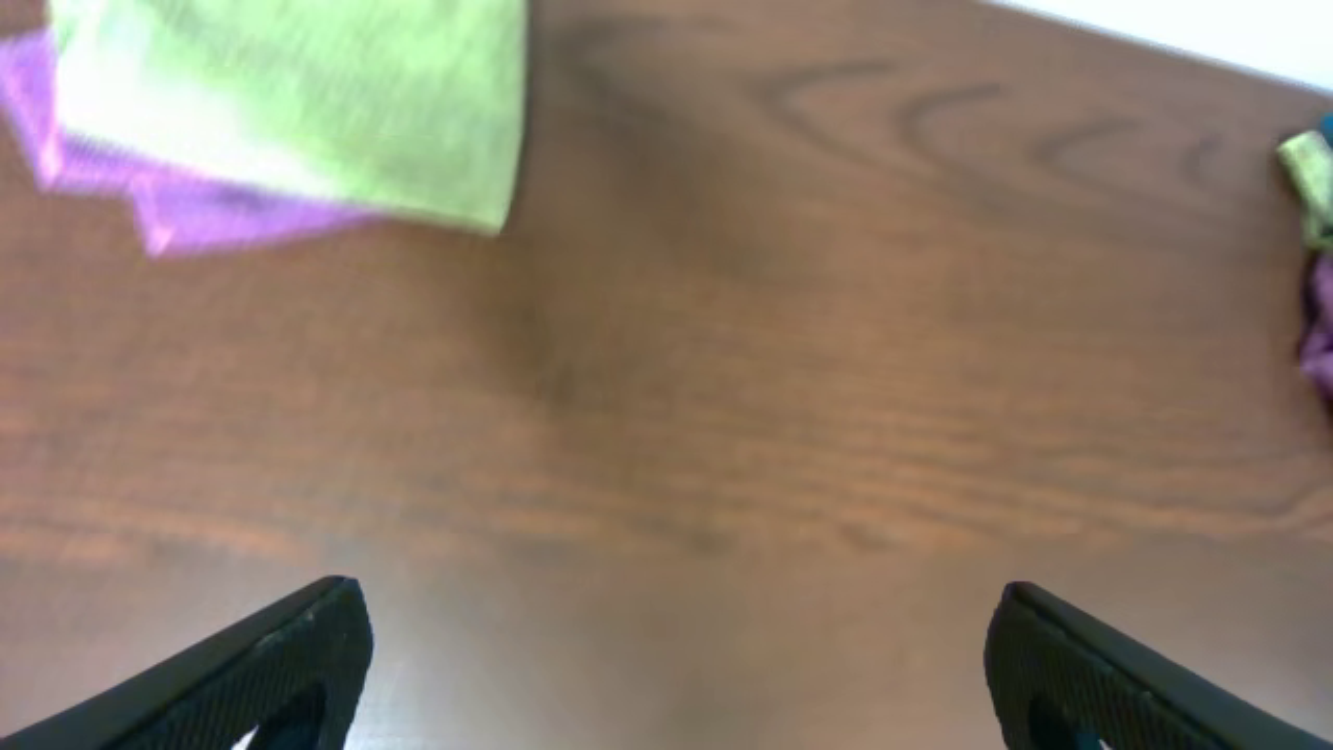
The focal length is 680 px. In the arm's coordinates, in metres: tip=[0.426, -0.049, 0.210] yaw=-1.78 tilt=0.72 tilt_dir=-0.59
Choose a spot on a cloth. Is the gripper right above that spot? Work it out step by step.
Cloth: at (344, 101)
Going straight down, the gripper lands at: (513, 544)
Gap right in the picture ≈ -0.077 m
Gap up in the picture ≈ 0.161 m
Picture right, in the arm's axes = (cos(yaw), sin(yaw)) = (cos(-1.78), sin(-1.78)) = (-0.208, -0.978)
Picture up, in the arm's axes = (-sin(yaw), cos(yaw)) = (0.978, -0.208)
Move = gap right × picture right + gap up × picture up = -0.077 × (-0.208, -0.978) + 0.161 × (0.978, -0.208) = (0.173, 0.042) m
New position = tip + move = (0.426, -0.049) + (0.173, 0.042) = (0.599, -0.007) m
Length of the move = √(0.173² + 0.042²) = 0.178 m
Lined up (within 0.02 m)? 0.178 ≥ 0.02, so no
